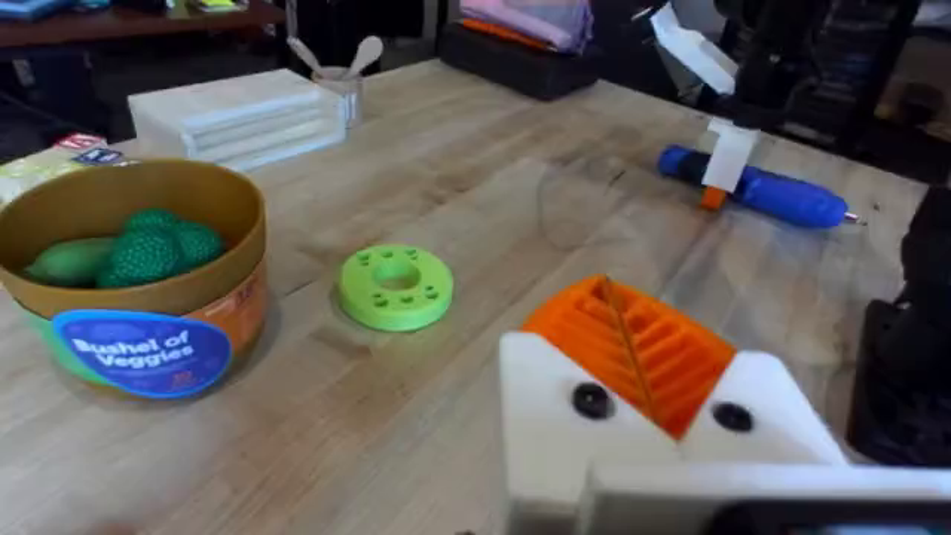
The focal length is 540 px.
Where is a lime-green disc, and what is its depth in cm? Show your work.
Location: (394, 275)
Edges: (339, 288), (452, 288)
Span in the image = 452 - 339 = 113 px
Actual span ≈ 8.5 cm
Distance = focal length × actual span / span in the image = 540 × 8.5 / 113 = 40.6 cm
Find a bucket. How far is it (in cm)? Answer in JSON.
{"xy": [153, 339], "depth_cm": 28.5}
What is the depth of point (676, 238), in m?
0.556
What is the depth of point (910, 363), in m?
0.385
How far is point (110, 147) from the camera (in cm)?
55.7
